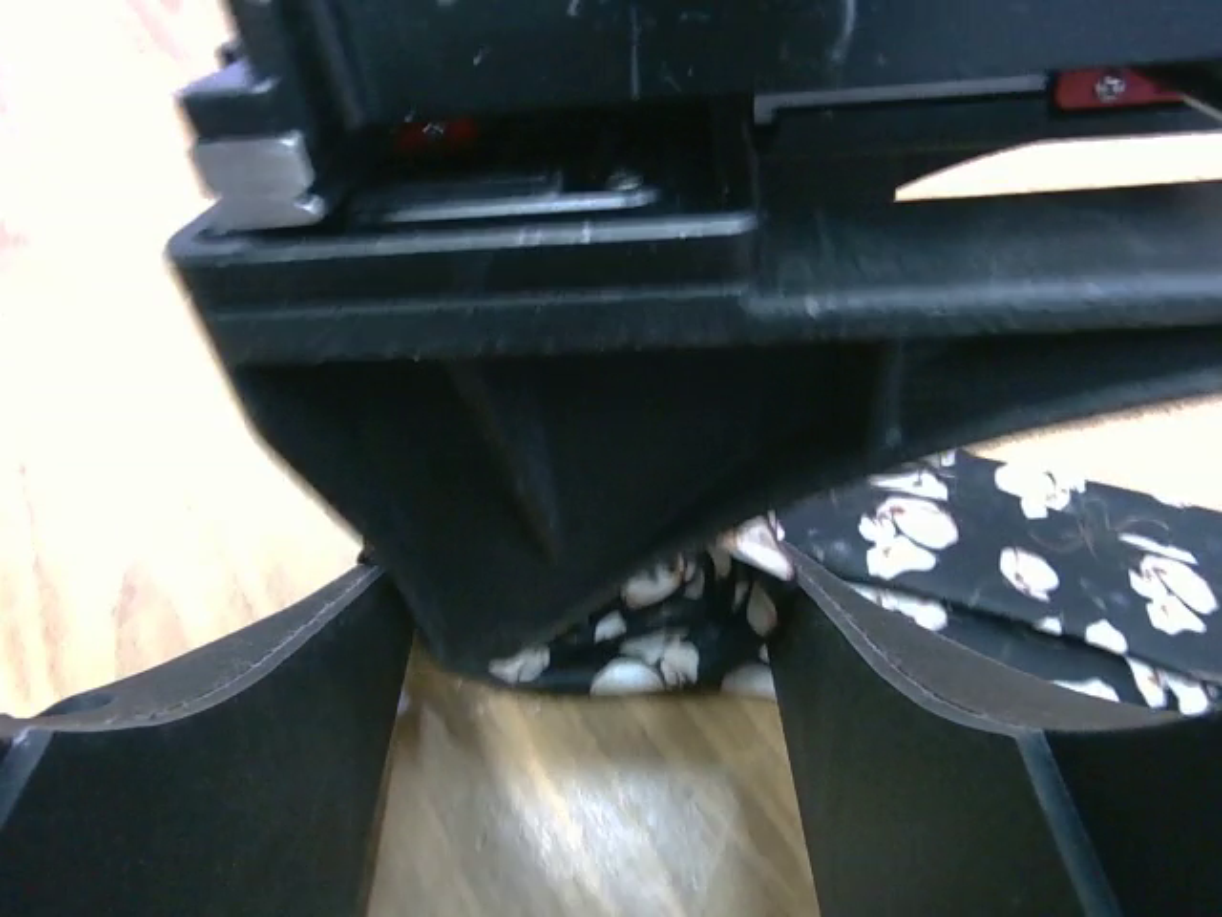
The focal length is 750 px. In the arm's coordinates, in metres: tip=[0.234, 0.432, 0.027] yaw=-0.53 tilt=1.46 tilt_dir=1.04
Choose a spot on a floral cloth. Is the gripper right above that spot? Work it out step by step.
Floral cloth: at (1083, 583)
Where the gripper would land: (585, 561)
Gap right in the image ≈ 0.101 m
Gap up in the image ≈ -0.004 m
Image right, in the arm's axes = (cos(yaw), sin(yaw)) = (cos(-0.53), sin(-0.53)) = (0.863, -0.506)
Image up, in the arm's axes = (-sin(yaw), cos(yaw)) = (0.506, 0.863)
Move = gap right × image right + gap up × image up = 0.101 × (0.863, -0.506) + (-0.004) × (0.506, 0.863) = (0.085, -0.055) m
Target = tip + move = (0.234, 0.432) + (0.085, -0.055) = (0.319, 0.377) m
Length of the move = √(0.085² + (-0.055)²) = 0.101 m
Lined up (within 0.02 m)? 0.101 ≥ 0.02, so no
